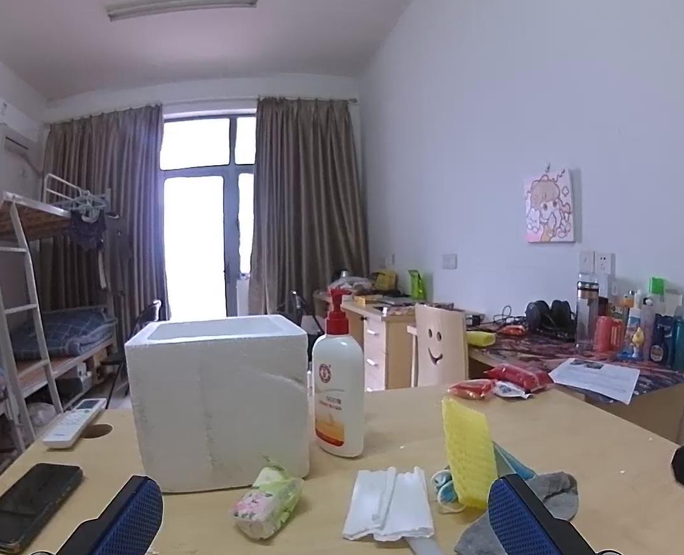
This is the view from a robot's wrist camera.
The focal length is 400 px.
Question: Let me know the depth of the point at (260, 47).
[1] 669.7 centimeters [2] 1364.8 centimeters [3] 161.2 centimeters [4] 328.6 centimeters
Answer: [4] 328.6 centimeters

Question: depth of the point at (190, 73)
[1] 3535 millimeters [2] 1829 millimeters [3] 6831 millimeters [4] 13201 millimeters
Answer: [1] 3535 millimeters

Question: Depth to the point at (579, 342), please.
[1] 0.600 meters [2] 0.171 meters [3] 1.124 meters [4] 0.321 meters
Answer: [3] 1.124 meters

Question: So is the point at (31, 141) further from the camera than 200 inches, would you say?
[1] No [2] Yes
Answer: [1] No

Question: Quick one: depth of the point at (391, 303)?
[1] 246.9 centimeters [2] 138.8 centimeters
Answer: [1] 246.9 centimeters

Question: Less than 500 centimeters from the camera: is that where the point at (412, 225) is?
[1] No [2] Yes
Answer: [2] Yes

